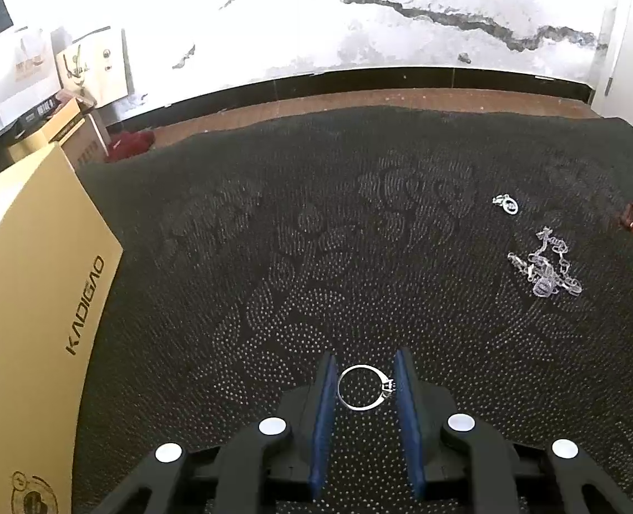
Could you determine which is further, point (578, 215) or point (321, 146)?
point (321, 146)

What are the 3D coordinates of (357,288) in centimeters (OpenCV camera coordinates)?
(2.4, 1.8, 19.5)

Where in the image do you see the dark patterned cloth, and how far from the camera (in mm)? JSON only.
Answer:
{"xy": [304, 248], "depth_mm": 219}

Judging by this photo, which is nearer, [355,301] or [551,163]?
[355,301]

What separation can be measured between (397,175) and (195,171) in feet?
0.602

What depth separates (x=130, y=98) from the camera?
1312 mm

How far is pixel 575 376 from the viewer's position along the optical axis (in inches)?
5.33

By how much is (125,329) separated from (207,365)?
7.2 cm

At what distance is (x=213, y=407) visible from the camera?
6.29 inches

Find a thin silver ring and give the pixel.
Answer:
(386, 387)

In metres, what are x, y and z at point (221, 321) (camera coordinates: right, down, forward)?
(-0.057, 0.037, 0.193)

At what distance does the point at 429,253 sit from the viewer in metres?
0.203

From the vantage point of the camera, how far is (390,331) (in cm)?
17.3

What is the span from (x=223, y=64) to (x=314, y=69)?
0.394m

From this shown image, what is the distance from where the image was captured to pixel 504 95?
1.269 metres

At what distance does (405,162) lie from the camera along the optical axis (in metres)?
0.265

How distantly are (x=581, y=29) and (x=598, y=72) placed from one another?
0.812ft

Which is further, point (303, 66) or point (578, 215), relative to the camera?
point (303, 66)

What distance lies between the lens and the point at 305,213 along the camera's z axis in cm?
24.0
